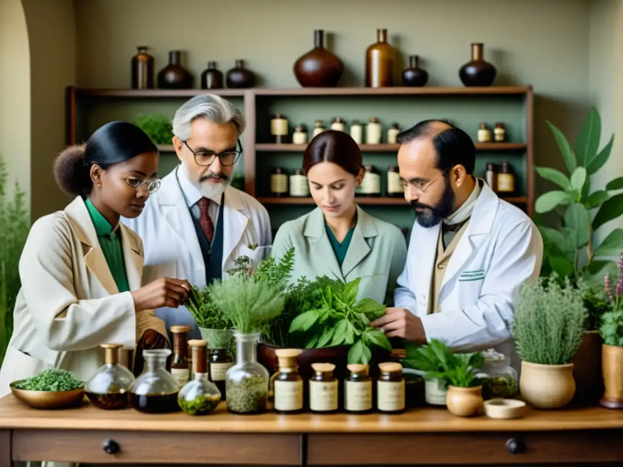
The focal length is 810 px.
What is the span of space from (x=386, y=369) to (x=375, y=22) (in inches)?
166

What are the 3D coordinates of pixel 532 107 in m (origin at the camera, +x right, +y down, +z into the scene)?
(1.47, -0.84, 5.38)

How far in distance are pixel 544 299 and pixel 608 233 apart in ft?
11.8

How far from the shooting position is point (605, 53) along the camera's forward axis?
17.8 ft

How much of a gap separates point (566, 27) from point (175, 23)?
279 cm

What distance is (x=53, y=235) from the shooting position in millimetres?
2299

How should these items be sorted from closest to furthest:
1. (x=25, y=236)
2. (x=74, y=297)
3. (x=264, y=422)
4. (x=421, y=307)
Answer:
(x=264, y=422) < (x=74, y=297) < (x=421, y=307) < (x=25, y=236)

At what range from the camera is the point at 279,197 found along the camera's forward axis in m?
5.50

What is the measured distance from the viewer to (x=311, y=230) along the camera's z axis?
9.20 ft

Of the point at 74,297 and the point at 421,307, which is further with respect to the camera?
the point at 421,307

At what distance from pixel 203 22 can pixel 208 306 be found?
404 cm

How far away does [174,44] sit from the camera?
582 cm

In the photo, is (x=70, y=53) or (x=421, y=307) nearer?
(x=421, y=307)

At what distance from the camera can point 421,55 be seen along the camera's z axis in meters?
5.74

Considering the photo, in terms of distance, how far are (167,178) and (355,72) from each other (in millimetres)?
2813

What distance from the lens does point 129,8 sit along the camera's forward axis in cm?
583

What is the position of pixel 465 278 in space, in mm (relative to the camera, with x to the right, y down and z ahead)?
(488, 143, 2553)

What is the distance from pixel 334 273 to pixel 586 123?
294cm

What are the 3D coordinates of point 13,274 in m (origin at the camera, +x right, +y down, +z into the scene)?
(-1.67, 0.23, 4.53)

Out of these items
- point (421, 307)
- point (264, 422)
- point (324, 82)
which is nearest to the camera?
point (264, 422)

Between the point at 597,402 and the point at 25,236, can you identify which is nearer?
the point at 597,402

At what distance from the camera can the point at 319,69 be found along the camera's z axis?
5453mm

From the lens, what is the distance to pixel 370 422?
1.89 metres
